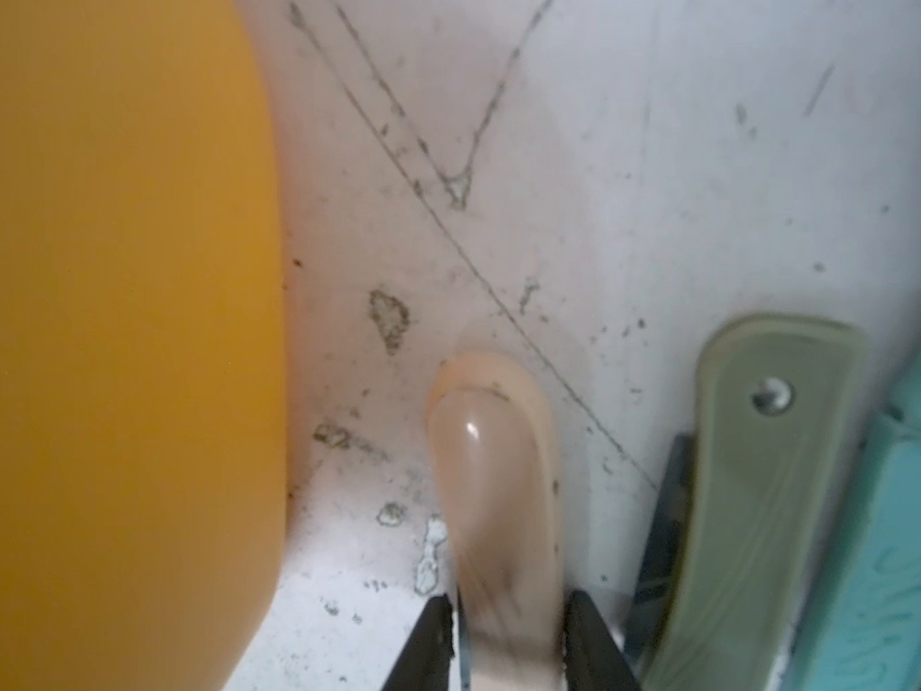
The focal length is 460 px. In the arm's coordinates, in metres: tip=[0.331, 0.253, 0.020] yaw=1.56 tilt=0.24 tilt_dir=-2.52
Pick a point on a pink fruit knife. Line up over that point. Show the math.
Pink fruit knife: at (497, 468)
Going straight down, the gripper lands at: (505, 623)
Gap right in the image ≈ -0.001 m
Gap up in the image ≈ 0.038 m
Image right, in the arm's axes = (cos(yaw), sin(yaw)) = (cos(1.56), sin(1.56)) = (0.011, 1.000)
Image up, in the arm's axes = (-sin(yaw), cos(yaw)) = (-1.000, 0.011)
Move = gap right × image right + gap up × image up = -0.001 × (0.011, 1.000) + 0.038 × (-1.000, 0.011) = (-0.038, -0.001) m
Goal = tip + move = (0.331, 0.253) + (-0.038, -0.001) = (0.293, 0.252) m
Length of the move = √((-0.038)² + (-0.001)²) = 0.038 m
Lined up before the move (within 0.02 m)? 0.038 ≥ 0.02, so no
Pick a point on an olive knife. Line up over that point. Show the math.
Olive knife: at (767, 492)
Going straight down, the gripper lands at: (505, 623)
Gap right in the image ≈ 0.043 m
Gap up in the image ≈ 0.036 m
Image right, in the arm's axes = (cos(yaw), sin(yaw)) = (cos(1.56), sin(1.56)) = (0.011, 1.000)
Image up, in the arm's axes = (-sin(yaw), cos(yaw)) = (-1.000, 0.011)
Move = gap right × image right + gap up × image up = 0.043 × (0.011, 1.000) + 0.036 × (-1.000, 0.011) = (-0.036, 0.043) m
Goal = tip + move = (0.331, 0.253) + (-0.036, 0.043) = (0.295, 0.296) m
Length of the move = √((-0.036)² + 0.043²) = 0.056 m
Lined up before the move (within 0.02 m)? 0.056 ≥ 0.02, so no
